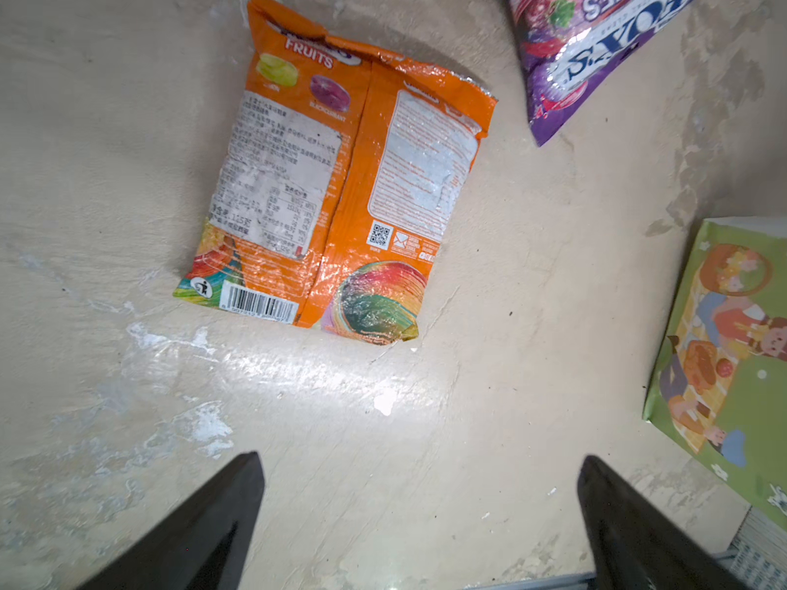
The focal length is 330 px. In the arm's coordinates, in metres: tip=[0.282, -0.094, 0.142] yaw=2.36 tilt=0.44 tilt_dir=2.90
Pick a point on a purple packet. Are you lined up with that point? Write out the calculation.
Purple packet: pixel (579, 38)
Going straight down, the gripper lands at: (346, 338)
Gap right in the picture: about 0.137 m
Gap up in the picture: about 0.153 m
Picture right, in the arm's axes = (cos(yaw), sin(yaw)) = (cos(2.36), sin(2.36)) = (-0.710, 0.704)
Picture up, in the arm's axes = (-sin(yaw), cos(yaw)) = (-0.704, -0.710)
Move = gap right * picture right + gap up * picture up = 0.137 * (-0.710, 0.704) + 0.153 * (-0.704, -0.710) = (-0.205, -0.012) m
Goal = tip + move = (0.282, -0.094) + (-0.205, -0.012) = (0.077, -0.106) m
Distance to move = sqrt((-0.205)^2 + (-0.012)^2) = 0.205 m
Lined up (within 0.02 m)? 0.205 >= 0.02, so no
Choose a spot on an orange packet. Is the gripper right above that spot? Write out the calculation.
Orange packet: pixel (359, 130)
Going straight down, the gripper lands at: (346, 338)
Gap right in the picture: about 0.011 m
Gap up in the picture: about 0.101 m
Picture right, in the arm's axes = (cos(yaw), sin(yaw)) = (cos(2.36), sin(2.36)) = (-0.710, 0.704)
Picture up, in the arm's axes = (-sin(yaw), cos(yaw)) = (-0.704, -0.710)
Move = gap right * picture right + gap up * picture up = 0.011 * (-0.710, 0.704) + 0.101 * (-0.704, -0.710) = (-0.079, -0.064) m
Goal = tip + move = (0.282, -0.094) + (-0.079, -0.064) = (0.203, -0.158) m
Distance to move = sqrt((-0.079)^2 + (-0.064)^2) = 0.102 m
Lined up (within 0.02 m)? 0.102 >= 0.02, so no
